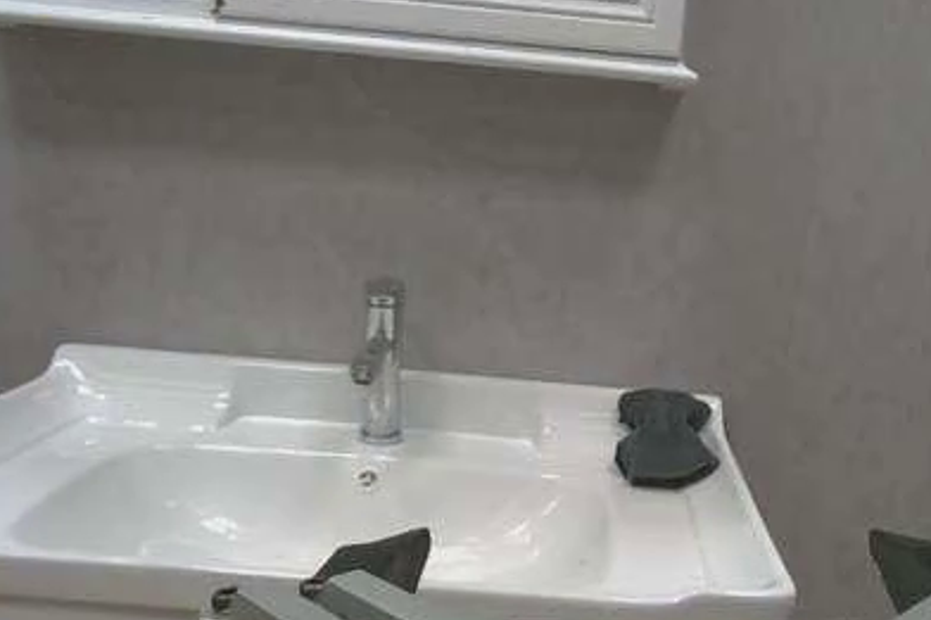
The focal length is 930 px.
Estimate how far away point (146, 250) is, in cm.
104.5
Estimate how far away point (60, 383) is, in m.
1.023
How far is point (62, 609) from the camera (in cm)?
64.9
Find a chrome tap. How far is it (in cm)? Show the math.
Pixel: (376, 364)
Endpoints: (374, 443), (377, 279)
Span in pixels = √((377 − 374)² + (443 − 279)²) = 164 px
Real span ≈ 18.6 cm
Distance = focal length × real span / span in pixels = 930 × 18.6 / 164 = 105.5 cm
